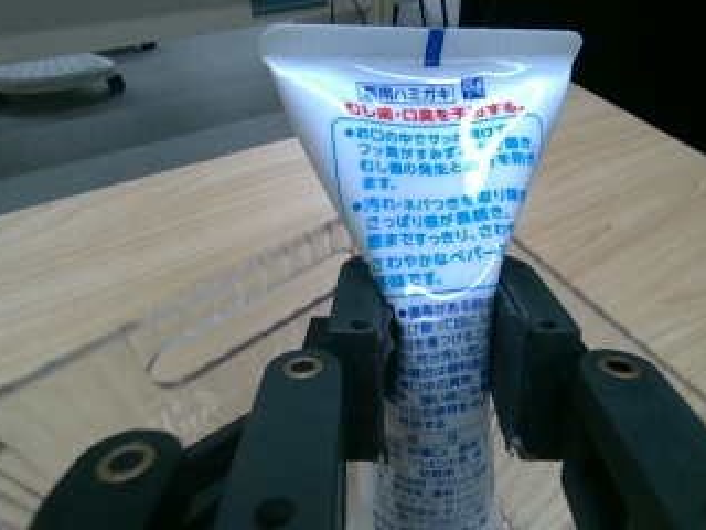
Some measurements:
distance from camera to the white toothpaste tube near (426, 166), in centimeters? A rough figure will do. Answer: ~9 cm
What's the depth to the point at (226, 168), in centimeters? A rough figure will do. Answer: ~32 cm
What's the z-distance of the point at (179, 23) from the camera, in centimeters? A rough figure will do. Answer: ~116 cm
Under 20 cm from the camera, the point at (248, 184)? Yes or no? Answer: No
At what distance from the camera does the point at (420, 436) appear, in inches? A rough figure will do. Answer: ~3 in
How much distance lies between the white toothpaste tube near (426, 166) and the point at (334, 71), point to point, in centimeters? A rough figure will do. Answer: ~2 cm
